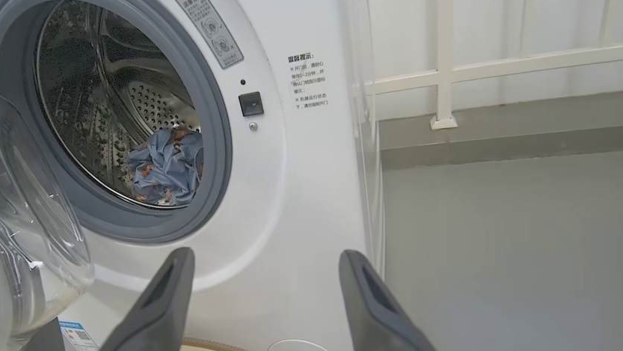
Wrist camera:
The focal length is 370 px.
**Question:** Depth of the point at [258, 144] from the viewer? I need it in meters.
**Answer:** Close to 0.365 meters.

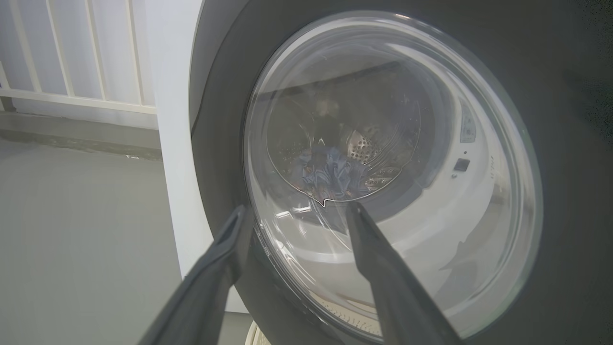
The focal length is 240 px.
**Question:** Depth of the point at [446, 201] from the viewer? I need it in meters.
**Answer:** Close to 0.399 meters.

